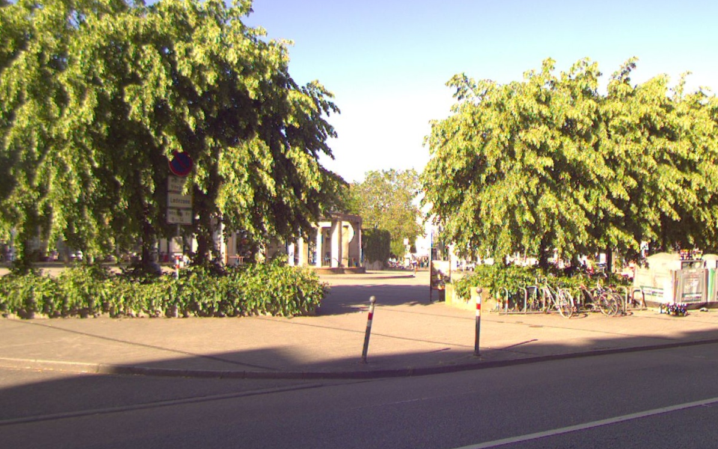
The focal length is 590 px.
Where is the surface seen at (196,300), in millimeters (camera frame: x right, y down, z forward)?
(-3658, 1649, 13590)

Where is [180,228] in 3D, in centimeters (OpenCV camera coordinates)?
(-423, 10, 1445)

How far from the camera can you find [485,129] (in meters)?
16.7

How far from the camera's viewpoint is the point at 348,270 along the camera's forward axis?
107 feet

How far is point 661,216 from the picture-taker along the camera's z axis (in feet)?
64.3

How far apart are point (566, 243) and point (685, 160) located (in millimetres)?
5720

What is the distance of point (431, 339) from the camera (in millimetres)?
10522

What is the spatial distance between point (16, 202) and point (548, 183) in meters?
12.6

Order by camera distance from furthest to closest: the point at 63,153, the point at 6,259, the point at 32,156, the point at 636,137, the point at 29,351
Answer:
the point at 636,137 > the point at 6,259 > the point at 32,156 > the point at 63,153 > the point at 29,351

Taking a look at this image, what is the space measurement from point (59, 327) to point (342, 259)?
99.9ft

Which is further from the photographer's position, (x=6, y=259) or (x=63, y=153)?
(x=6, y=259)

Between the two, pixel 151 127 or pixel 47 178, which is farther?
pixel 151 127

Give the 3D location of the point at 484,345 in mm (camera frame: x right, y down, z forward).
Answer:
(2163, 2003, 9972)

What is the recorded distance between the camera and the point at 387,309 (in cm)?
1497

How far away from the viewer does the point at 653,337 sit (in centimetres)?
1108

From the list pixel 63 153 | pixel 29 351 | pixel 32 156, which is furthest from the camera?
pixel 32 156

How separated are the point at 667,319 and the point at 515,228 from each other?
4826mm

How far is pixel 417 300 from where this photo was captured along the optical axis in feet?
57.0

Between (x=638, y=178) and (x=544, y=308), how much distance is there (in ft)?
16.0

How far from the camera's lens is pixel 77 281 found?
43.6ft

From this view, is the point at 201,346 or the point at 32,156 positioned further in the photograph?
the point at 32,156

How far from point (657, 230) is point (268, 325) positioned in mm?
14090

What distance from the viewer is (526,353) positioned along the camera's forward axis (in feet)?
31.0
